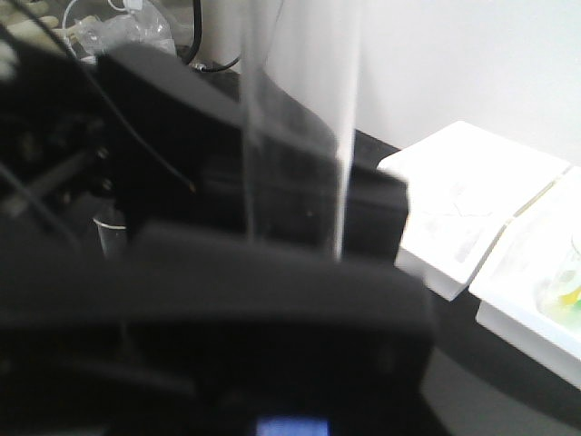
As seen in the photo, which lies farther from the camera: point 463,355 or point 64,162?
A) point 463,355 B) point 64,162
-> A
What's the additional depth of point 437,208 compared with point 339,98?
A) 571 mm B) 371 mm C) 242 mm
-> A
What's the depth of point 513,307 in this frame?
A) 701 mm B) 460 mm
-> B
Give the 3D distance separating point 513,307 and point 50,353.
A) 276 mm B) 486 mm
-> B
